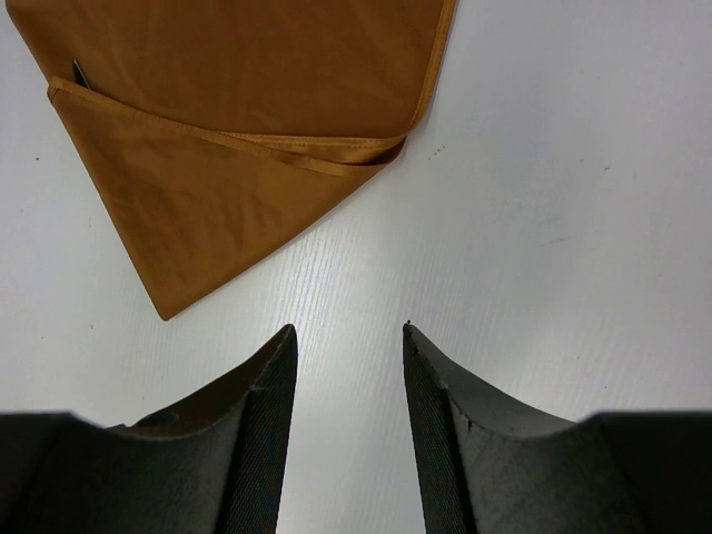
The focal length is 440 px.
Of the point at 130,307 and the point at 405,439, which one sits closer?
the point at 405,439

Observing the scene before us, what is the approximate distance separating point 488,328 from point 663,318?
103 mm

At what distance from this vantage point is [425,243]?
0.993 feet

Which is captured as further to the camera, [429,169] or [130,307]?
[130,307]

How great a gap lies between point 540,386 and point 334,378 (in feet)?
0.479

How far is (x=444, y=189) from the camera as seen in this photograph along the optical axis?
0.296 m

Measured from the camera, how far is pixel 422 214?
302mm

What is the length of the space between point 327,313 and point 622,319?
7.76 inches

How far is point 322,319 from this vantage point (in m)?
0.330

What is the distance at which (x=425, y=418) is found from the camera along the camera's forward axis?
4.07 inches

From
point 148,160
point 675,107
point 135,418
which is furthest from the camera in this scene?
point 135,418

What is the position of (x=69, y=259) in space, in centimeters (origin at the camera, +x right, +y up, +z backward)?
(-26.5, 0.8, -40.1)

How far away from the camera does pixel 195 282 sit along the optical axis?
1.172 feet

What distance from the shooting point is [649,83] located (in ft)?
0.838

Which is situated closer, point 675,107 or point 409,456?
point 675,107

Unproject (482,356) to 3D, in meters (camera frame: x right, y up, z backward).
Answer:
(0.088, -0.061, -0.298)

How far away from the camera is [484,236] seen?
291 millimetres

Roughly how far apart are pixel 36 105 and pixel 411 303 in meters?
0.389

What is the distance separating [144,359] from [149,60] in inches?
10.03

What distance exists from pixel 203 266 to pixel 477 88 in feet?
0.806

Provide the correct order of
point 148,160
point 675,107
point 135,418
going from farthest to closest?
1. point 135,418
2. point 148,160
3. point 675,107

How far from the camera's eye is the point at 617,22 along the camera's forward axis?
25.8cm

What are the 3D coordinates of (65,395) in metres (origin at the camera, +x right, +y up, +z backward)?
(-0.280, -0.124, -0.417)
